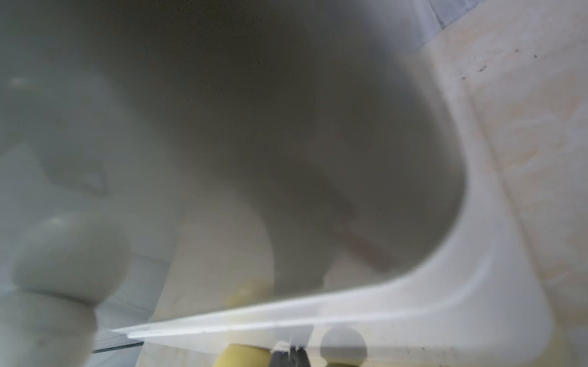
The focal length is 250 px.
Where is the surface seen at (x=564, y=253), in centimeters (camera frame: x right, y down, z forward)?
(13.5, 3.3, 12.4)

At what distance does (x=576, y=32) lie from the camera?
7.00 inches

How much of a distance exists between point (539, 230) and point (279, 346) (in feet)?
0.497

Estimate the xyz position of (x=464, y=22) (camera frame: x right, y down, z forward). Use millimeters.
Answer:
(163, -141, 259)

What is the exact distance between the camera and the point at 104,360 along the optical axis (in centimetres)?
48.0

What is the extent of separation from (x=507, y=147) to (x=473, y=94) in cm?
5.9

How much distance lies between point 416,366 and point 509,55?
8.74 inches

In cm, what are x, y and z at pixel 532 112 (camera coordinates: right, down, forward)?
(15.4, -4.2, 17.0)

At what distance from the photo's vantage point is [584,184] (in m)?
0.133

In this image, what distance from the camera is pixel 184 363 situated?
0.330m

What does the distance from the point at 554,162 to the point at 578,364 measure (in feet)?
0.323

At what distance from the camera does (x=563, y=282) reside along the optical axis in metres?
0.118

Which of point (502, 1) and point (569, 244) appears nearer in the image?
point (569, 244)

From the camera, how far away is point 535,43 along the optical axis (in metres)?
0.195

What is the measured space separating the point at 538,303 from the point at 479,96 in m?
0.148

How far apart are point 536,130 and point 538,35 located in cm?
8.0

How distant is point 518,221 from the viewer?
14.5 cm

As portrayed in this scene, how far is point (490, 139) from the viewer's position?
0.595 feet

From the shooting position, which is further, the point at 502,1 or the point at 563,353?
the point at 502,1

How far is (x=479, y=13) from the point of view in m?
0.251
